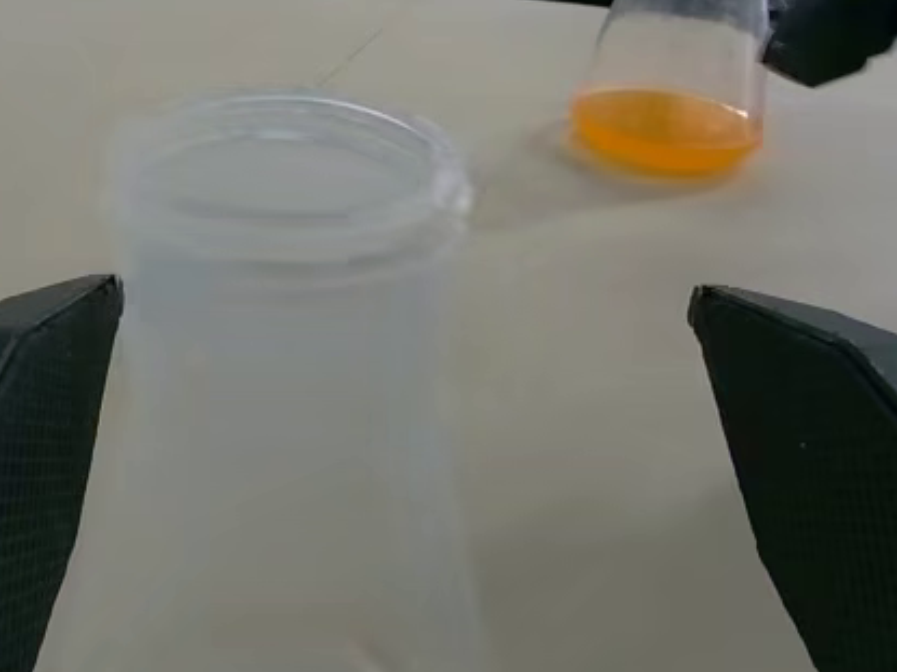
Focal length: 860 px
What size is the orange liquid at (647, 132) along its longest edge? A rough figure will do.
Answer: Approx. 9 cm.
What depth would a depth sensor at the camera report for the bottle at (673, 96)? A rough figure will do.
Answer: Approx. 39 cm.
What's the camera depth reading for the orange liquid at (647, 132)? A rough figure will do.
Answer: Approx. 41 cm.
